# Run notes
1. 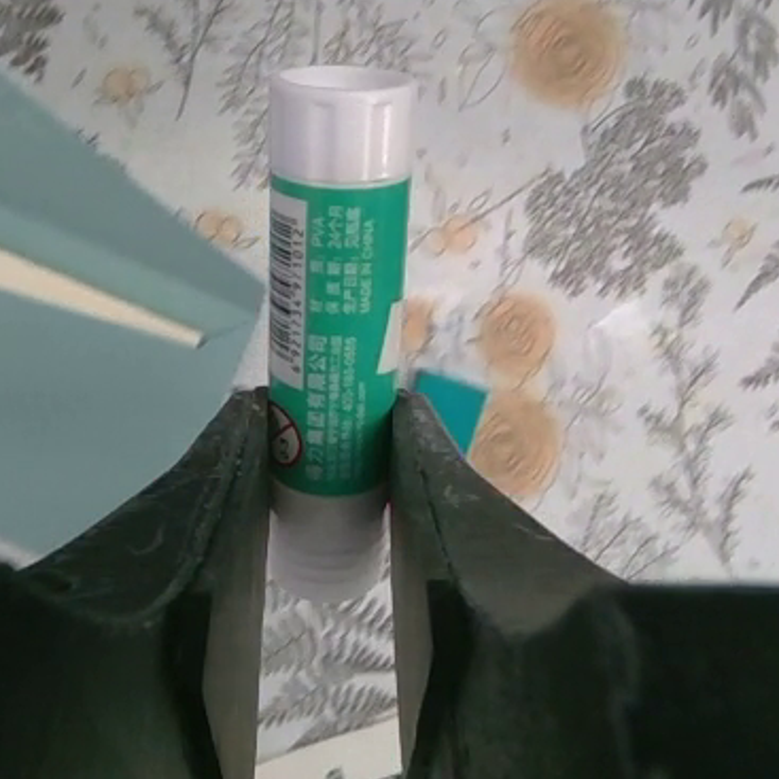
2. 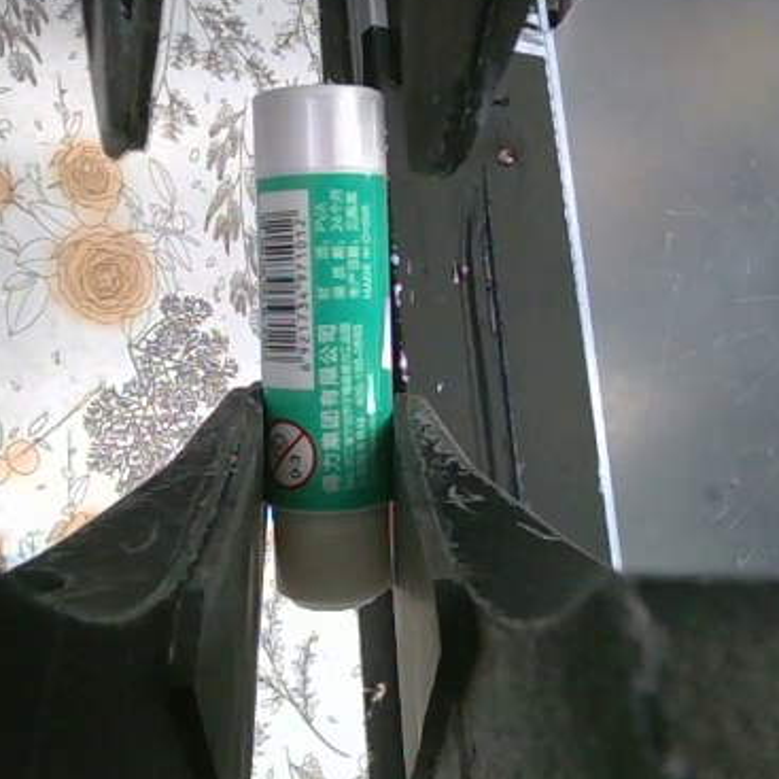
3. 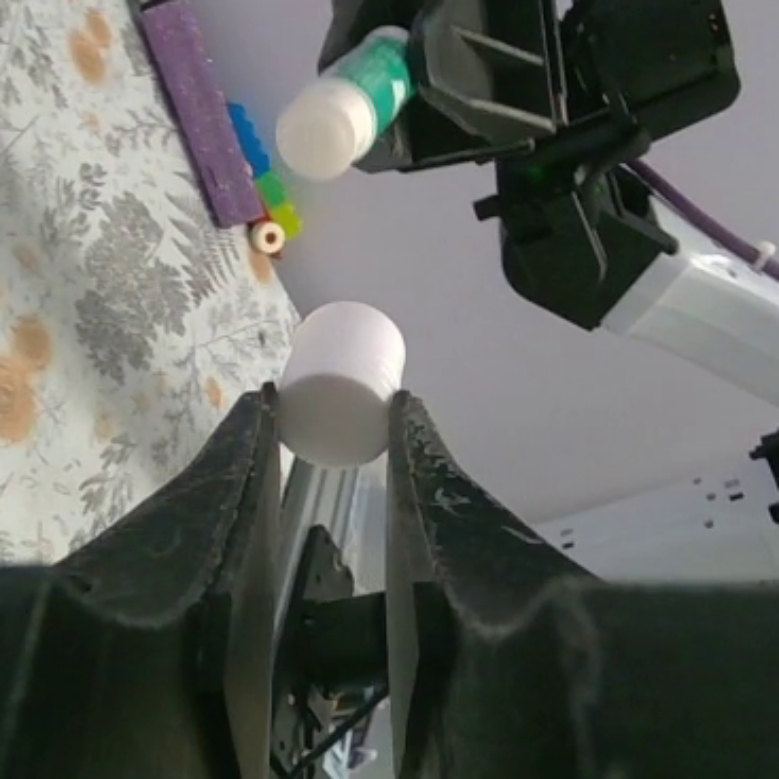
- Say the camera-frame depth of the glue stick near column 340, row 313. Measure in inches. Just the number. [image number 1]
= 4.9
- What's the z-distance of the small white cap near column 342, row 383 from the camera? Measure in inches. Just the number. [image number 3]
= 5.5
